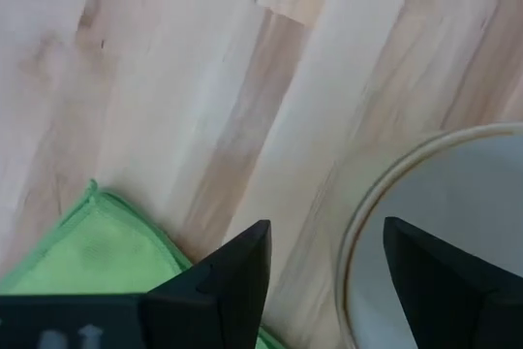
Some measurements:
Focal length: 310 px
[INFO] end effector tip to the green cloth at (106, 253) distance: 6.1 inches
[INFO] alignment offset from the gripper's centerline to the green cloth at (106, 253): left: 5.1 inches, then down: 2.1 inches
